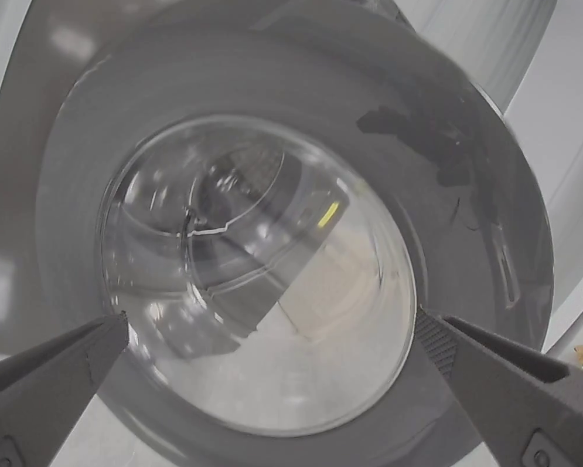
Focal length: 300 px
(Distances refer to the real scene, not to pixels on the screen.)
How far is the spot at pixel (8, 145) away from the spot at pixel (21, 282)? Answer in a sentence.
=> Between the spot at pixel (8, 145) and the spot at pixel (21, 282), the distance is 21.4 cm.
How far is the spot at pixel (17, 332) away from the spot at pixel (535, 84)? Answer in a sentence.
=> Between the spot at pixel (17, 332) and the spot at pixel (535, 84), the distance is 324.2 cm.
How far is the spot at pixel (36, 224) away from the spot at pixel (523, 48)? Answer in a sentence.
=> Between the spot at pixel (36, 224) and the spot at pixel (523, 48), the distance is 288.4 cm.
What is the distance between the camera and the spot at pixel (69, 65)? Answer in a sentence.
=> The range from the camera to the spot at pixel (69, 65) is 21.3 cm.
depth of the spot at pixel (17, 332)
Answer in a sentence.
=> The spot at pixel (17, 332) has a depth from the camera of 39.0 cm.
